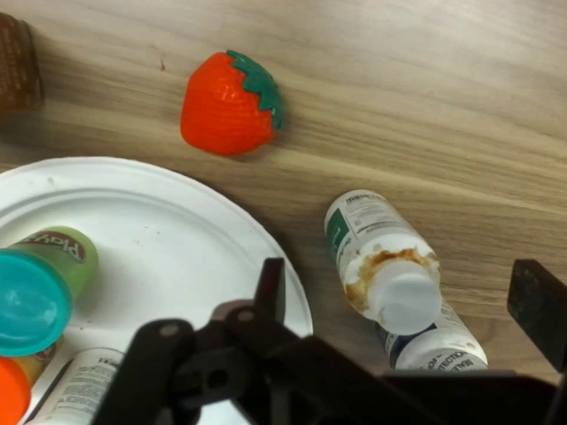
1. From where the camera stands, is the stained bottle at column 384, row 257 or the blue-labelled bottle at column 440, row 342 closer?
the stained bottle
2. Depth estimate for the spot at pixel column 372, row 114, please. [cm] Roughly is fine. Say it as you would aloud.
twenty-three centimetres
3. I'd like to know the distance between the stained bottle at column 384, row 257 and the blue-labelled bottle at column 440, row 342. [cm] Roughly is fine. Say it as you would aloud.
six centimetres
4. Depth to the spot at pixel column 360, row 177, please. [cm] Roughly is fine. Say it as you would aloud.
twenty-four centimetres
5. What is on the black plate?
The plate is white, not black, and it holds Play-Doh tubs and a bottle.
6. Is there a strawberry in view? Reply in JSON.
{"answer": "yes"}
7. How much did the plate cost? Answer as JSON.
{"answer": "can't tell from the photo"}
